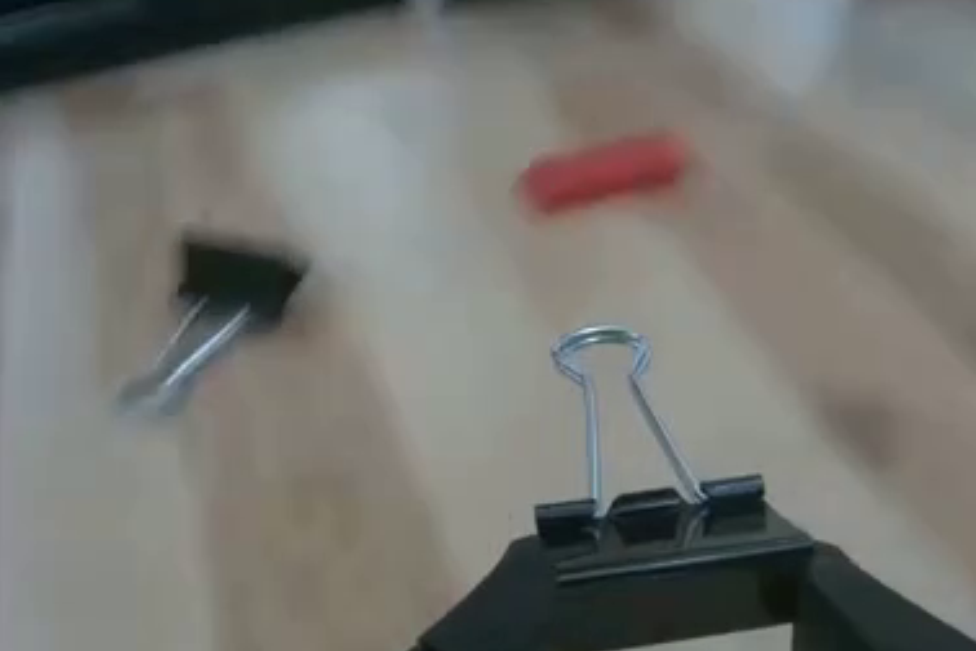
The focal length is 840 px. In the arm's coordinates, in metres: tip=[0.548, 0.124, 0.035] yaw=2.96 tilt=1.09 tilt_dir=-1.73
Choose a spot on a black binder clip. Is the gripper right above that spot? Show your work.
Black binder clip: pixel (649, 515)
Where the gripper would land: (675, 573)
Offset right in the image ≈ -0.003 m
Offset up in the image ≈ 0.007 m
Image right, in the arm's axes = (cos(yaw), sin(yaw)) = (cos(2.96), sin(2.96)) = (-0.984, 0.181)
Image up, in the arm's axes = (-sin(yaw), cos(yaw)) = (-0.181, -0.984)
Move = offset right × image right + offset up × image up = -0.003 × (-0.984, 0.181) + 0.007 × (-0.181, -0.984) = (0.002, -0.007) m
Target = tip + move = (0.548, 0.124) + (0.002, -0.007) = (0.550, 0.117) m
Distance to move = √(0.002² + (-0.007)²) = 0.007 m
Lined up (within 0.02 m)? 0.007 < 0.02, so yes
